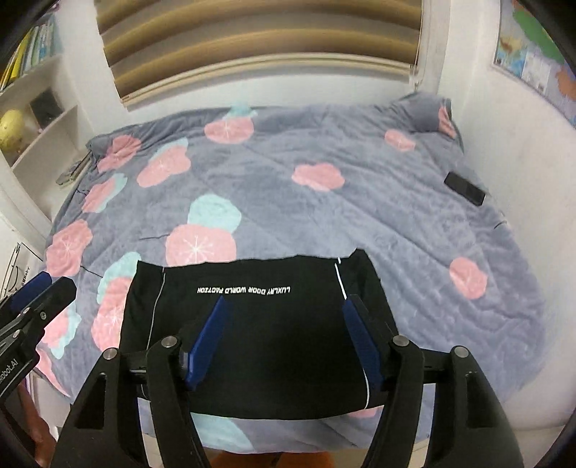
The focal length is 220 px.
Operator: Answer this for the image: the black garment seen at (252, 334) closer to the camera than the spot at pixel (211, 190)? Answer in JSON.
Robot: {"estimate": true}
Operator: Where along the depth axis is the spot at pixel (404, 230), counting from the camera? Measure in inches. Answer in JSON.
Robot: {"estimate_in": 20.3}
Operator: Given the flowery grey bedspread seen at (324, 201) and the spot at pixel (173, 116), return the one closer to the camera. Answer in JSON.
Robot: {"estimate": "flowery grey bedspread seen at (324, 201)"}
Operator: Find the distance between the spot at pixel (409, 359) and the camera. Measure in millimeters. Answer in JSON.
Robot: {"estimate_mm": 61}
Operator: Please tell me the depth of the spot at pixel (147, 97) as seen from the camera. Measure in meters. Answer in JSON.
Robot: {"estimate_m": 0.711}
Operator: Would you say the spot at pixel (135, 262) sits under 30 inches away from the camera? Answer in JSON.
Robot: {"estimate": true}
